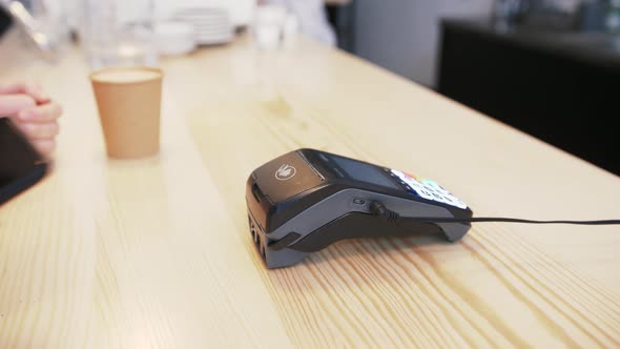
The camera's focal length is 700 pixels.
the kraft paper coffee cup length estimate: 0.088 m
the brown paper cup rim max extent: 0.073 m
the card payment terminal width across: 0.065 m
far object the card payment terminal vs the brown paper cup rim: the brown paper cup rim
